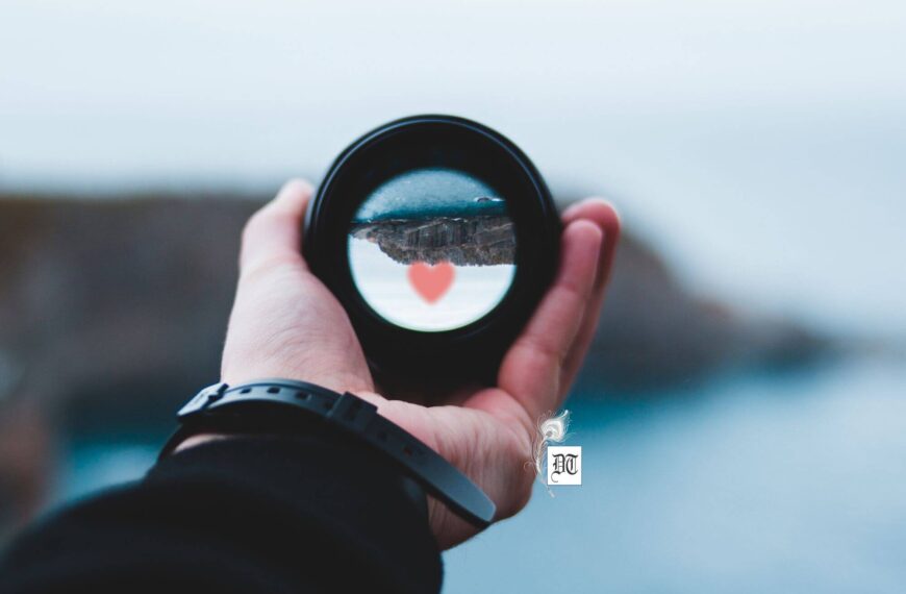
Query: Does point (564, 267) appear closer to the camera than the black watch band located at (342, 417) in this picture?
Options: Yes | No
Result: No
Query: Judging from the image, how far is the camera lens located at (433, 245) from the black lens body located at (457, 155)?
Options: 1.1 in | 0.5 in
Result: 1.1 in
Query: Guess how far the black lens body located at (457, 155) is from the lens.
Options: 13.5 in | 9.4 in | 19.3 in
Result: 13.5 in
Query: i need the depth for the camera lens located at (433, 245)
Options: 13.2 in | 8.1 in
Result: 13.2 in
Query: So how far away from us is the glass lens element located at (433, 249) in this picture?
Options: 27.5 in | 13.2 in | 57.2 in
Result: 13.2 in
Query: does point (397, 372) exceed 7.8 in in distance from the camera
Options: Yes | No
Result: Yes
